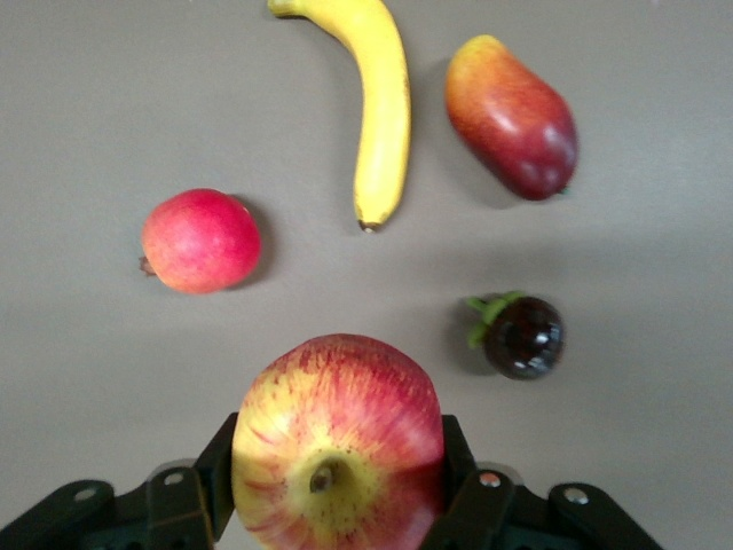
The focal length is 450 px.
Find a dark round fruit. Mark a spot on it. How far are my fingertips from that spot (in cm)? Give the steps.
Where the fingertips would meet: pixel (342, 447), depth: about 16.4 cm
Dark round fruit: pixel (525, 337), depth: about 30.4 cm
Ahead = object depth - fingertip depth = 30.4 - 16.4 = 14.0 cm
Right of the fingertips: about 11.7 cm
Down from the fingertips: about -2.3 cm
Straight-line distance = sqrt(ahead^2 + right^2 + down^2) = sqrt(14.0^2 + 11.7^2 + (-2.3)^2) = 18.4 cm
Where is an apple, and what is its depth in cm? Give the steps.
Location: (337, 444)
Edge pixels: (233, 441), (442, 441)
Size in the image = 442 - 233 = 209 px
Physical size: about 6.1 cm
Depth = focal length * physical size / size in the image = 450 * 6.1 / 209 = 13.1 cm
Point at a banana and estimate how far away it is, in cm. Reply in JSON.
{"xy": [362, 23], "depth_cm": 30.6}
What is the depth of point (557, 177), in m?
0.301
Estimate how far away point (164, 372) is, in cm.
37.2
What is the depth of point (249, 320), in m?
0.364
